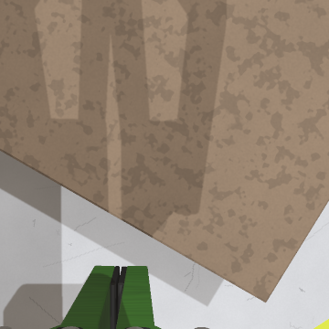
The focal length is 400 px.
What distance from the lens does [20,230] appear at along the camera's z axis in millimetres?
193

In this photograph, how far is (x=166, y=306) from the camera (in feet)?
0.648

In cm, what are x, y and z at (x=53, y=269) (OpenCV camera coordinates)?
(-5.4, 5.1, 19.5)

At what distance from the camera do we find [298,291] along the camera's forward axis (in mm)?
199

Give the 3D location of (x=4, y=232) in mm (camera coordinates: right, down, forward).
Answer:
(-77, 33, 193)

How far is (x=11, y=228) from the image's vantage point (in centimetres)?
19.3

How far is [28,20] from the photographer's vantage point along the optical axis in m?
0.123

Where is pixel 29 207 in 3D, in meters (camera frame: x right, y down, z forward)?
(-0.065, 0.020, 0.192)

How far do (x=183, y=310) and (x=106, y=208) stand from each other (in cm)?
9.5

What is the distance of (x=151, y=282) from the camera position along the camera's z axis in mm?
197

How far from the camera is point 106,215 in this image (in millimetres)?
194

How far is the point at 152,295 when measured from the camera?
0.646 ft

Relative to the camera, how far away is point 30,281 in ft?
0.640
